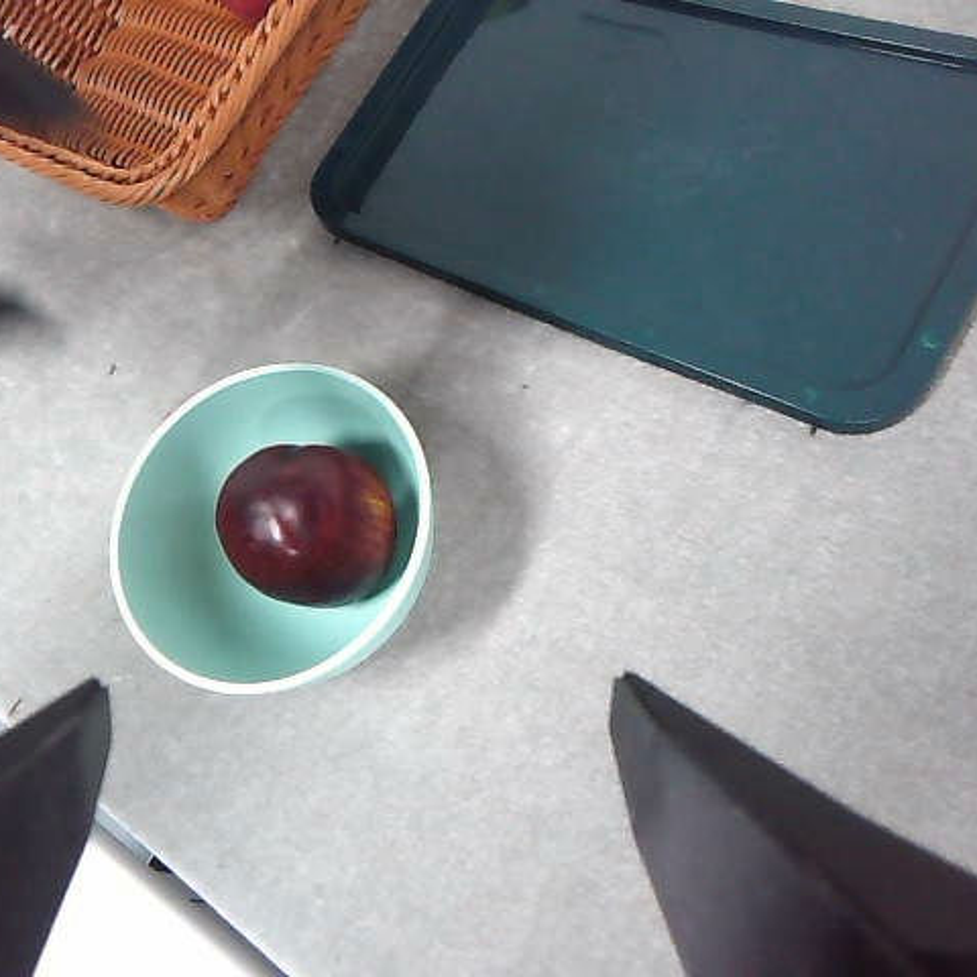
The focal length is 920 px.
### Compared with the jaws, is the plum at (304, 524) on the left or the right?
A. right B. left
B

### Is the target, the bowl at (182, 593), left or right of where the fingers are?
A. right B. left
B

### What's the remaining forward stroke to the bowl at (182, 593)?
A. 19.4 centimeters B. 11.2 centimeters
A

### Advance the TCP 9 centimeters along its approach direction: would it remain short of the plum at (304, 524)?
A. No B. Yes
B

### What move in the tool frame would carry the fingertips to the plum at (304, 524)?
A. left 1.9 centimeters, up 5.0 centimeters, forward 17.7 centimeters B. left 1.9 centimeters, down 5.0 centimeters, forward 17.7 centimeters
B

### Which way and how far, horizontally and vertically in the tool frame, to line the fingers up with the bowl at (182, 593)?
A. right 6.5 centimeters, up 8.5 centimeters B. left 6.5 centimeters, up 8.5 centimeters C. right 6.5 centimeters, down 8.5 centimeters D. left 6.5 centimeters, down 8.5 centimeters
D

